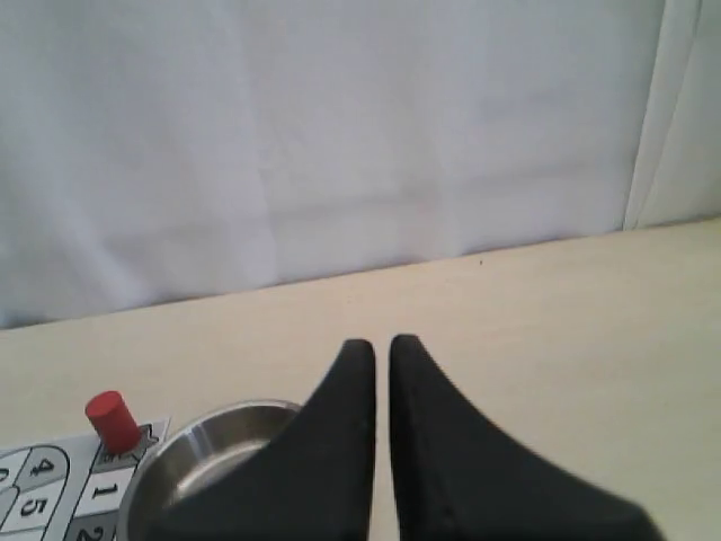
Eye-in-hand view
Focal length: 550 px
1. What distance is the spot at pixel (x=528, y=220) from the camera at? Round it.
75 centimetres
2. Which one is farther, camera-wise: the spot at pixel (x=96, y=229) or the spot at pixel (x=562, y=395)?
The spot at pixel (x=96, y=229)
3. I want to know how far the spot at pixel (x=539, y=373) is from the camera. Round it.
55 centimetres
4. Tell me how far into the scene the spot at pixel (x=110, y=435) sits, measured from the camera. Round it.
54 centimetres
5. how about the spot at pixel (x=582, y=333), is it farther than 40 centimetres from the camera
Yes
